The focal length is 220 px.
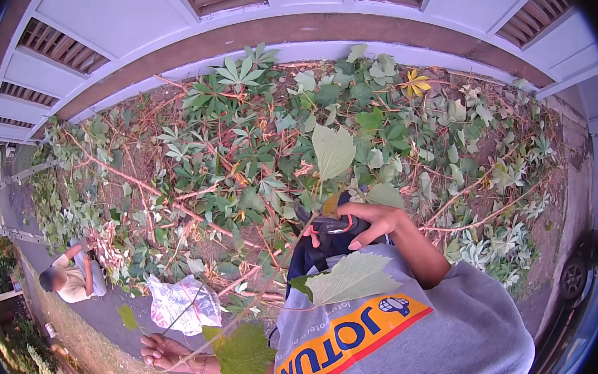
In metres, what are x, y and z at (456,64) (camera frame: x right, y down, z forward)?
(1.169, -0.900, 1.122)

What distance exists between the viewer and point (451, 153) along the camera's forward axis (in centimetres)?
117.0

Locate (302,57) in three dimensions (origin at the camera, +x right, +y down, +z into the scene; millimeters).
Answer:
(29, -860, 1288)

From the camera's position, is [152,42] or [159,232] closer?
[152,42]

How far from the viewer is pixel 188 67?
1.212m

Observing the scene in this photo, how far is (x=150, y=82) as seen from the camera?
4.158 ft

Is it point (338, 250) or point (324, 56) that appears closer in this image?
point (338, 250)

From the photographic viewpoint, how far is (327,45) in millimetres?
1114

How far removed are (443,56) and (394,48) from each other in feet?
1.279

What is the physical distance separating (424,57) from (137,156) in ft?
7.629

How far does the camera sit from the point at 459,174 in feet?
3.816

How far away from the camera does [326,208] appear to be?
0.912 feet

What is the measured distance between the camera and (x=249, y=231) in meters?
1.389

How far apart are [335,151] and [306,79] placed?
1.220m

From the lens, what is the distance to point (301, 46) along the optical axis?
1.148m

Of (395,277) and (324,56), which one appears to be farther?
(324,56)

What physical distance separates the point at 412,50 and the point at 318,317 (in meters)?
1.540

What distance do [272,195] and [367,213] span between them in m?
1.030

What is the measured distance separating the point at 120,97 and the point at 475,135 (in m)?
2.843

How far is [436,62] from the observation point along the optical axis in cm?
117.6

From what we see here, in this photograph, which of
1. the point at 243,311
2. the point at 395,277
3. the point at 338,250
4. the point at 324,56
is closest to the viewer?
the point at 395,277

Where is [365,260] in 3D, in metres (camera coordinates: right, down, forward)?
(0.070, 0.077, 0.215)

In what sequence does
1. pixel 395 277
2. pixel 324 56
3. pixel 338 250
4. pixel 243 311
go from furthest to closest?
pixel 243 311 > pixel 324 56 > pixel 338 250 > pixel 395 277
